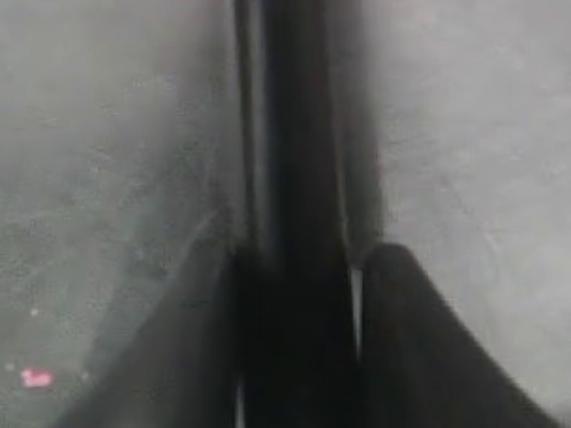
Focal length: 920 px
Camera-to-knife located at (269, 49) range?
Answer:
4.0 in
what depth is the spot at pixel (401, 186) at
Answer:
4.8 in
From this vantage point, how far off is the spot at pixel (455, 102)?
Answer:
4.7 in
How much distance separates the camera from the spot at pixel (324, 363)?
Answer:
4.3 in
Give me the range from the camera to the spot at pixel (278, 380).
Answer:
4.3 in
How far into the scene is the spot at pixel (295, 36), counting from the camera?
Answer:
4.0 in
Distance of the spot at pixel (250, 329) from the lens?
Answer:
4.3 in
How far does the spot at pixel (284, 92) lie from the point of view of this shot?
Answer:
4.1 in
